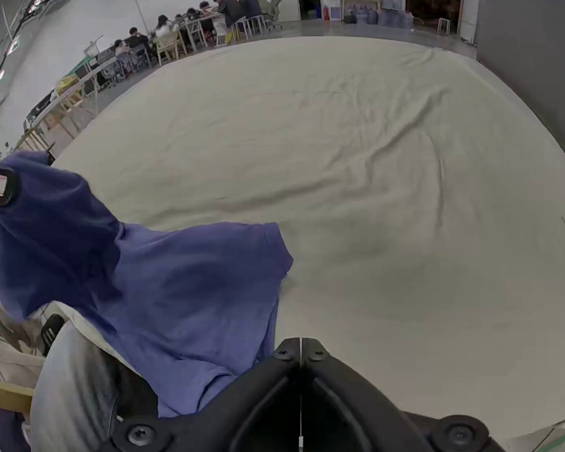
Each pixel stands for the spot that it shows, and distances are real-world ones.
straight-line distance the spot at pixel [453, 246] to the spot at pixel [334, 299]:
164mm
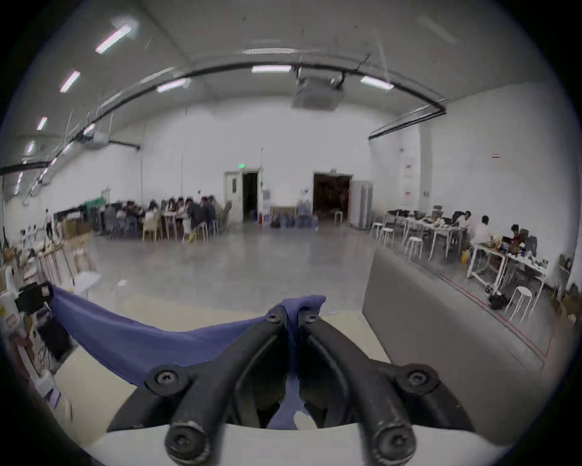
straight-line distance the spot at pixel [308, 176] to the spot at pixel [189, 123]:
5570mm
